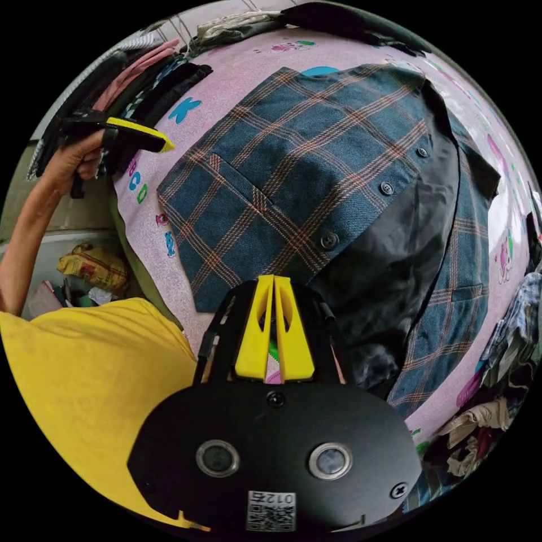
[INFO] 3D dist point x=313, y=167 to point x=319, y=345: 193 mm
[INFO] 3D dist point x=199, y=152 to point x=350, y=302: 341 mm
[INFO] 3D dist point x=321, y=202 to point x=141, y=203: 376 mm
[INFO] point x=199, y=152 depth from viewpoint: 212 mm
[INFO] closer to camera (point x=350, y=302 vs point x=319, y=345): point x=319, y=345
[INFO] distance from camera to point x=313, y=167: 163 mm
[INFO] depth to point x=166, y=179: 236 mm
